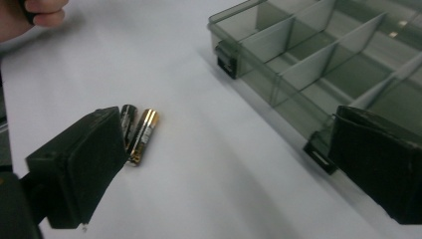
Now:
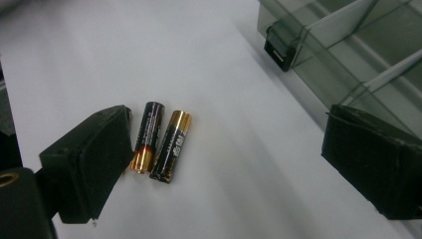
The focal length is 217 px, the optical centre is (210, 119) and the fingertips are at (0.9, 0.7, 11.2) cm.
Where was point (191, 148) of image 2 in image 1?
[158, 138]
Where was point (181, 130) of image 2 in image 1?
[149, 123]
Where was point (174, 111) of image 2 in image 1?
[145, 110]
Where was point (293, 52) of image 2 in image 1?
[234, 61]
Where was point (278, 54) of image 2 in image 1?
[228, 67]
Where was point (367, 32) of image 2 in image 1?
[296, 50]
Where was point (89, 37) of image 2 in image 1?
[80, 64]
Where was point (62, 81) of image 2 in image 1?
[55, 97]
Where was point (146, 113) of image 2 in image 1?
[122, 112]
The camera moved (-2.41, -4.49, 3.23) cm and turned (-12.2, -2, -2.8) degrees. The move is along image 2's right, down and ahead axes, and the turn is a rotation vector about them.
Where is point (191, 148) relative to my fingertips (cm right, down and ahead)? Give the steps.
Match in image 1: (158, 138)
Lens distortion: small
Without the rotation = (158, 138) rotated by (12.2, 2, 2.8) degrees = (166, 89)
Disparity in y = 89 − 148 = -59 px
Pixels from centre = 89 − 119 = -30 px
Depth = (focal length × move down − pixels from centre × move ahead) / disparity = (217 × (-4.49) − (-30) × 3.23) / (-59) = (-974.33 − (-96.9)) / (-59) = -877.43 / (-59) = 14.9 cm
Right of the camera = (x − centre x) × depth / focal length = (191 − 210) × 14.9 / 217 = -1.3 cm
Down from the camera = (y − centre y) × depth / focal length = (148 − 119) × 14.9 / 217 = 2.0 cm
From the fingertips = (right, down, depth) − fingertips = (-1.3, 2.0, 14.9) − (0.9, 0.7, 11.2) = (-2.2, 1.3, 3.7) cm
Would closing now pinch that exact spot? no
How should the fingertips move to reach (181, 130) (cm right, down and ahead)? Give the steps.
Match in image 1: (149, 123)
Lens distortion: small
Without the rotation = (149, 123) rotated by (12.2, 2, 2.8) degrees = (157, 74)
Disparity in y = 74 − 130 = -56 px
Pixels from centre = 74 − 119 = -45 px
Depth = (focal length × move down − pixels from centre × move ahead) / disparity = (217 × (-4.49) − (-45) × 3.23) / (-56) = (-974.33 − (-145.35)) / (-56) = -828.98 / (-56) = 14.8 cm
Right of the camera = (x − centre x) × depth / focal length = (181 − 210) × 14.8 / 217 = -2.0 cm
Down from the camera = (y − centre y) × depth / focal length = (130 − 119) × 14.8 / 217 = 0.8 cm
From the fingertips = (right, down, depth) − fingertips = (-2.0, 0.8, 14.8) − (0.9, 0.7, 11.2) = (-2.9, 0.1, 3.6) cm
Would closing now pinch that exact spot? no
